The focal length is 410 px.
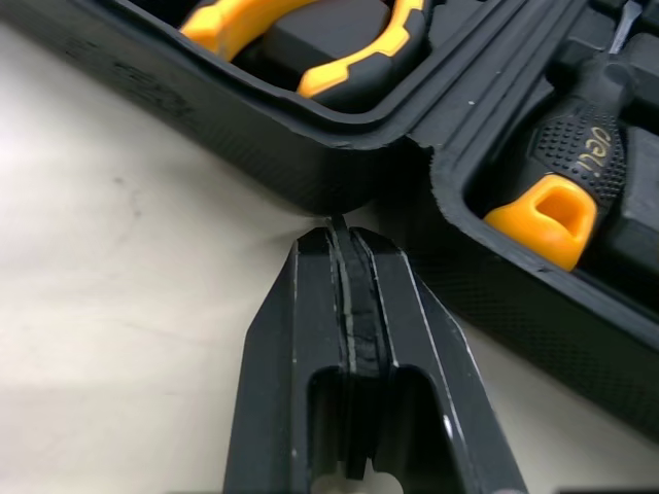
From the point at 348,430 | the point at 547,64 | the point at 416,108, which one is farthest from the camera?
the point at 547,64

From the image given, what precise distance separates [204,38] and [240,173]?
0.105 ft

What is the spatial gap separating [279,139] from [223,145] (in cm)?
2.3

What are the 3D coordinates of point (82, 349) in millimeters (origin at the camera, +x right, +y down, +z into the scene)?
(-49, 21, 81)

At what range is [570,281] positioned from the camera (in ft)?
0.216

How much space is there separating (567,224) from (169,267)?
0.086 m

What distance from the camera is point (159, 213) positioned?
0.098 meters

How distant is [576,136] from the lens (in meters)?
0.093

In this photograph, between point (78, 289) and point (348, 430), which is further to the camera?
point (78, 289)

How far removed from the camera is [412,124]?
8.0cm

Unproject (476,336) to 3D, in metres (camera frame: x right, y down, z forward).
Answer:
(0.035, 0.021, 0.095)

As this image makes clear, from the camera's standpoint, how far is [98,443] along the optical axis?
7.3cm

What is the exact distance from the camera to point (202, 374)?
8.1cm

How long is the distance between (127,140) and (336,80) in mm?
59

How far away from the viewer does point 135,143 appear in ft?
0.349

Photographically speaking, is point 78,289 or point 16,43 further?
point 16,43

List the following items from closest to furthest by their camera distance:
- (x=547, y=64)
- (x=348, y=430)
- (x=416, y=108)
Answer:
(x=348, y=430) < (x=416, y=108) < (x=547, y=64)

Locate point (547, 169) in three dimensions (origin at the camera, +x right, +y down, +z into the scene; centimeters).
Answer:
(4.7, -1.6, 8.7)

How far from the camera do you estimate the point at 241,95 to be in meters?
0.077

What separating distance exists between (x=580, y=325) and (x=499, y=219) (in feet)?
0.084

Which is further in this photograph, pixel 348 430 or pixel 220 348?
pixel 220 348

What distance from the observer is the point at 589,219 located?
8.0cm
